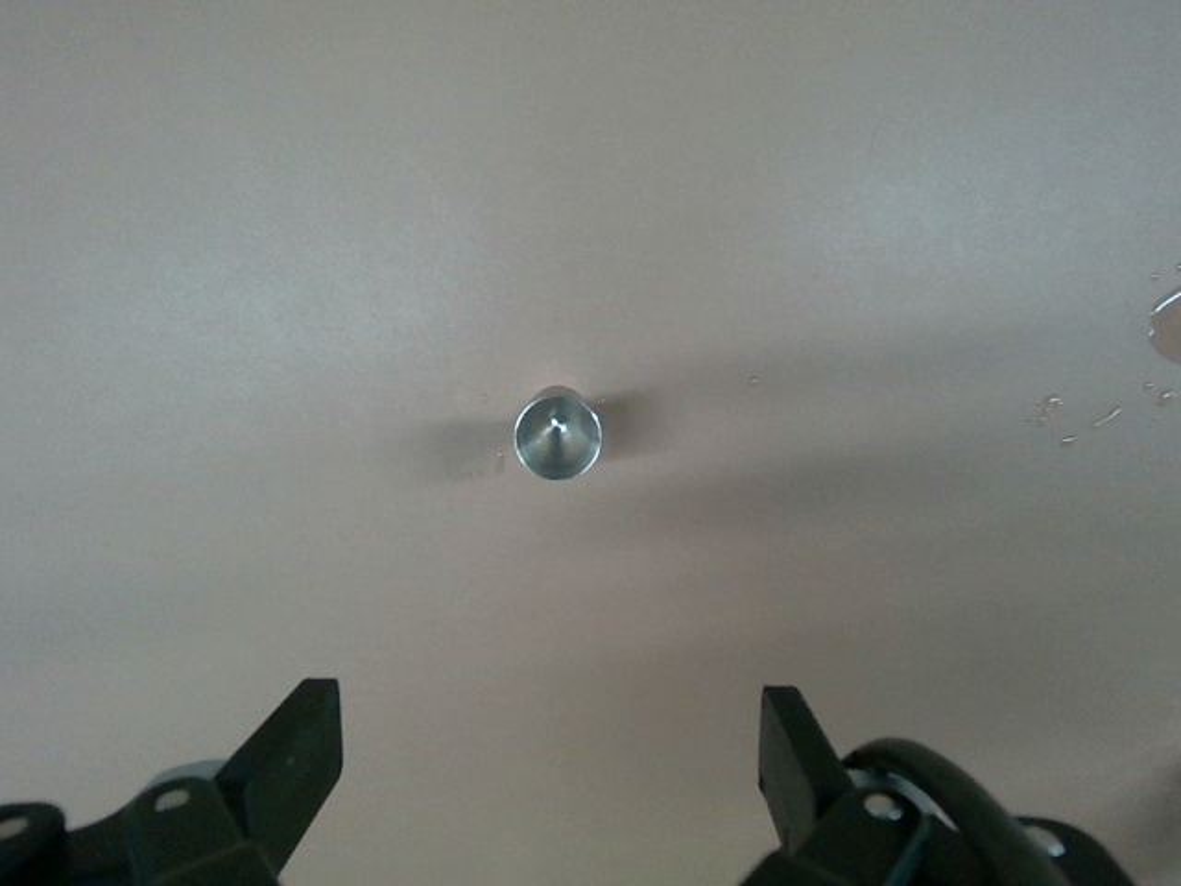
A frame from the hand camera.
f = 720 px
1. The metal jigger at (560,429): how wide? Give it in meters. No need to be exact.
Approximately 0.05 m.
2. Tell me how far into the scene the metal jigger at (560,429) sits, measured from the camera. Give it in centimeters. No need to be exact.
Approximately 40 cm.
